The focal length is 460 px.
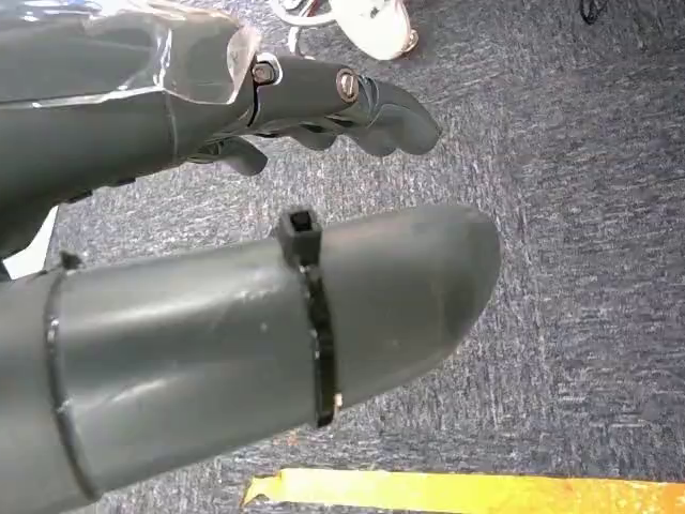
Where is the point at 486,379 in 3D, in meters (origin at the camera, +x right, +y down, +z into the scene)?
(0.163, 0.139, 0.526)

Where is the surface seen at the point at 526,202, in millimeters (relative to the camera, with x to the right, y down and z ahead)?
(223, -66, 567)

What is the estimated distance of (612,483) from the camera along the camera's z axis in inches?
17.66

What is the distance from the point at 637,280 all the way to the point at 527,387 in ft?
0.529

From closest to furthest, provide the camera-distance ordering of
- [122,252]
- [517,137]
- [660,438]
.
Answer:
[660,438]
[517,137]
[122,252]

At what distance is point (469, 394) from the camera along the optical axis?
20.83 inches

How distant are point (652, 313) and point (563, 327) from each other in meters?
0.084

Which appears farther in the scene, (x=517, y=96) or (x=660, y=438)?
(x=517, y=96)

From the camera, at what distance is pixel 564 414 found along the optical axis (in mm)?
484

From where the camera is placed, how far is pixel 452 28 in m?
0.690

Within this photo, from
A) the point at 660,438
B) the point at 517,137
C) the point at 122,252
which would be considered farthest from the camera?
the point at 122,252

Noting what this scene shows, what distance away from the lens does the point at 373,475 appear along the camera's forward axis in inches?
21.45

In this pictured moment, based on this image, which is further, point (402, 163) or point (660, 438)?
point (402, 163)

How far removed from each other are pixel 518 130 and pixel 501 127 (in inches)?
0.86

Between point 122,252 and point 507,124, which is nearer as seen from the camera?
point 507,124

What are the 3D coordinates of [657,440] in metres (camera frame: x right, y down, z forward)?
(0.300, 0.175, 0.444)

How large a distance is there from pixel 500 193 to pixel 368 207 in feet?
0.589

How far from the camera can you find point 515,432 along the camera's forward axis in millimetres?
498

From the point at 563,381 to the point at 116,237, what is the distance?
0.808 metres

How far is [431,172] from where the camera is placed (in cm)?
63.3

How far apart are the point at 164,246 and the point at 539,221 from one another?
622mm

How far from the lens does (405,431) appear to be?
547 millimetres

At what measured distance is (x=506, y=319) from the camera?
0.536 m
